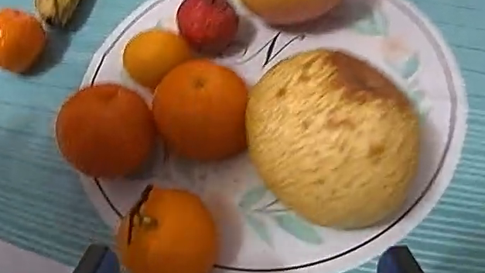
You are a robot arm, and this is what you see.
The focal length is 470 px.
Q1. Would the pale yellow melon-like fruit at x=333, y=135 be too wide to fit between fingers spread 4 cm apart?
(a) Yes
(b) No
A1. a

Q2. Assuming the camera doesn't move, which way should the pale yellow melon-like fruit at x=333, y=135 be pushed sideways so it sits in the horizontal centre of the image?
(a) left
(b) right
A2. a

